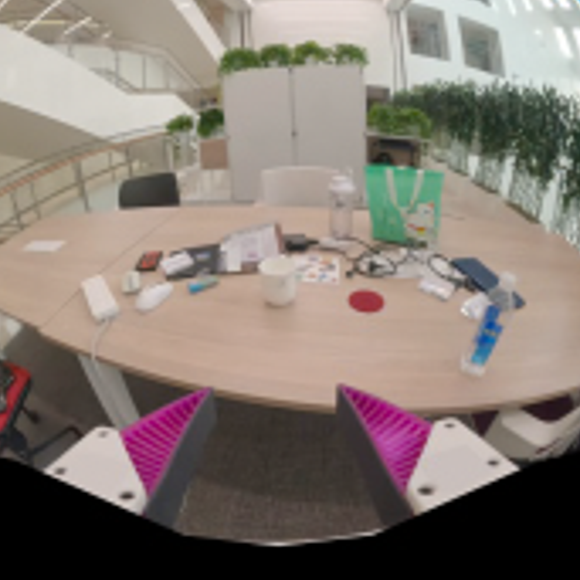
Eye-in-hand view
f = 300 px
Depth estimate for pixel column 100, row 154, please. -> 3453 millimetres from the camera.
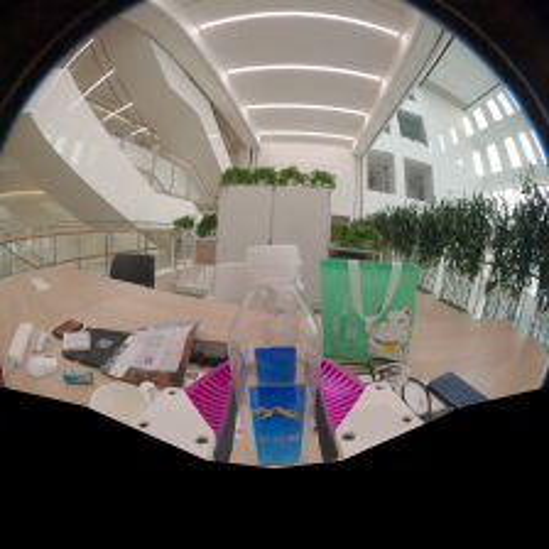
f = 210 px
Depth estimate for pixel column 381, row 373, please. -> 395 millimetres from the camera.
